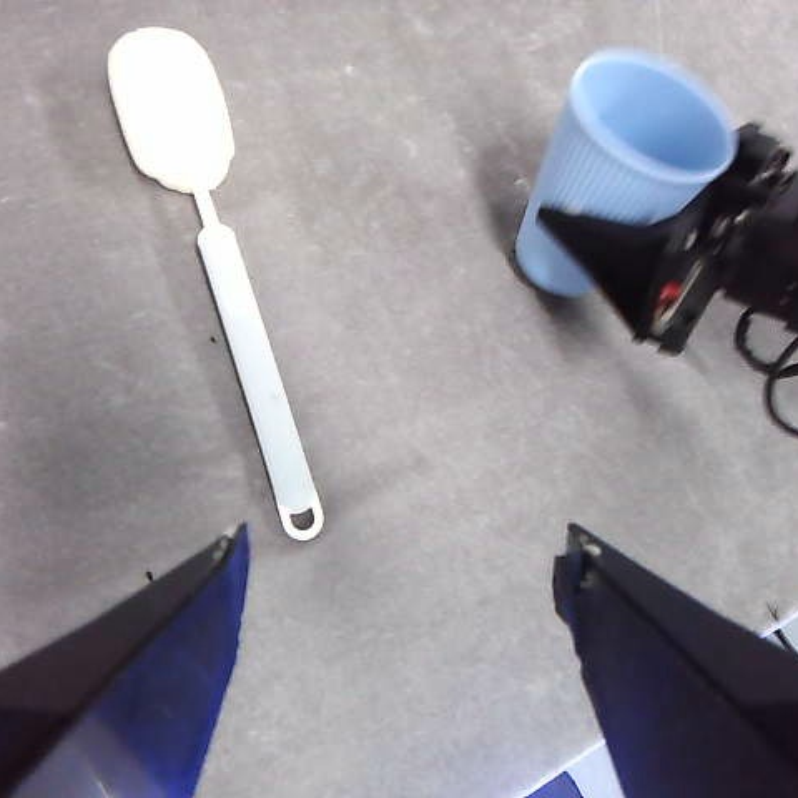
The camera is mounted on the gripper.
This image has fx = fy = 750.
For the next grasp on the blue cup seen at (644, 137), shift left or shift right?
Pretty sure it's right.

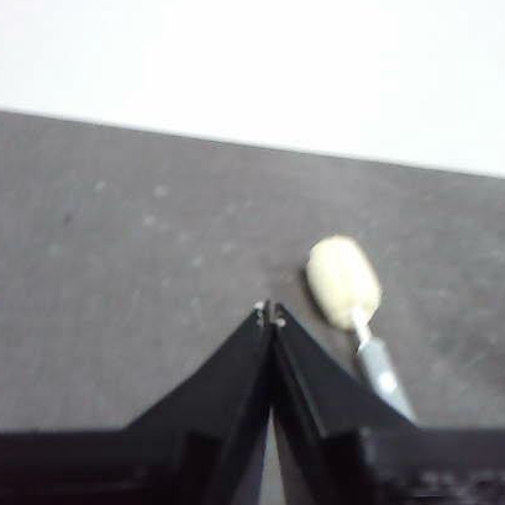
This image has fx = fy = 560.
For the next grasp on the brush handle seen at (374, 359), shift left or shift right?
Pretty sure it's right.

